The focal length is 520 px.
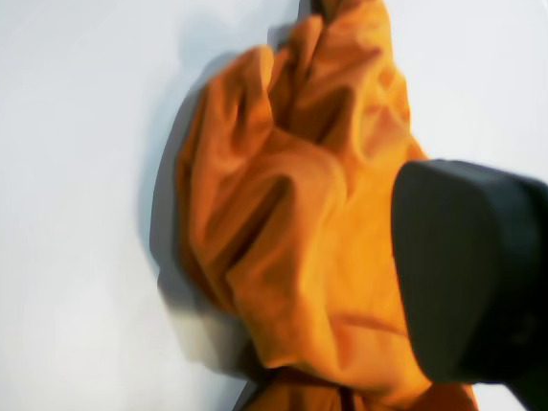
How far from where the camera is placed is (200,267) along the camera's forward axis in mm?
251

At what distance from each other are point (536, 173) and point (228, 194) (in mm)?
503

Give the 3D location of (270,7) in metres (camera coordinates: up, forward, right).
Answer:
(0.115, 0.310, -0.003)

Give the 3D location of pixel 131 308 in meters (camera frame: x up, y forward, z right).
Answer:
(-0.051, 0.249, -0.071)

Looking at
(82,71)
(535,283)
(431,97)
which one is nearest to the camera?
(535,283)

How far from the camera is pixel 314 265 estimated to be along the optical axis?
24.4 cm

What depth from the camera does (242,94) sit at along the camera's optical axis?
26.4cm

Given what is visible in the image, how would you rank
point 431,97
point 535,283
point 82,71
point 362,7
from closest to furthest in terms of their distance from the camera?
1. point 535,283
2. point 82,71
3. point 362,7
4. point 431,97

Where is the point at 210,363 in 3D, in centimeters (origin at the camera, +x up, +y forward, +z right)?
(-8.9, 28.7, -3.6)

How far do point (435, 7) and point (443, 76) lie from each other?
5.6 centimetres

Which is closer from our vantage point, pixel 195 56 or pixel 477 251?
pixel 477 251

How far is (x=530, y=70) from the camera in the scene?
611 mm

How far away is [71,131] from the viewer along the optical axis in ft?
0.731

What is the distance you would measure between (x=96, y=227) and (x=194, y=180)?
5.2 centimetres

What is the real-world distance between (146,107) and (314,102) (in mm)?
93

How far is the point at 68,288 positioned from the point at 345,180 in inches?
5.68

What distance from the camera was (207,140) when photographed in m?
0.254

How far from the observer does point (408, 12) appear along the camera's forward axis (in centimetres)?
42.4

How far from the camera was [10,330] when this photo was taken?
0.673ft

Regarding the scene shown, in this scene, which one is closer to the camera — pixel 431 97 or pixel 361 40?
pixel 361 40

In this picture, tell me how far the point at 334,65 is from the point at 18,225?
7.43 inches

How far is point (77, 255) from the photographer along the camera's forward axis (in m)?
0.226

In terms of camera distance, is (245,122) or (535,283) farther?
(245,122)
